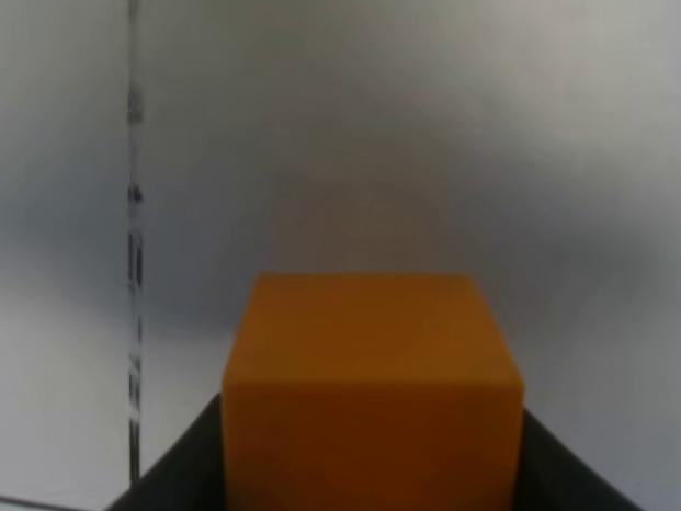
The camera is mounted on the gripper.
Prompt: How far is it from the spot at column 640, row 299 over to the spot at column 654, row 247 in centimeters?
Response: About 1.2 centimeters apart.

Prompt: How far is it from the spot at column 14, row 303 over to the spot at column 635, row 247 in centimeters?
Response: About 13.7 centimeters apart.

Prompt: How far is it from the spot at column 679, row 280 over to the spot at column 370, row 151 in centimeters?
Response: About 6.9 centimeters apart.

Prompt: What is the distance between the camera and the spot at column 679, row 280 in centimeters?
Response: The spot at column 679, row 280 sits about 13.8 centimeters away.

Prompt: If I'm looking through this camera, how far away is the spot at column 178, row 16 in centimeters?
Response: Roughly 12.5 centimeters.

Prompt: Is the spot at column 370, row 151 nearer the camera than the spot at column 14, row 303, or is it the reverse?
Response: The spot at column 370, row 151, I think.

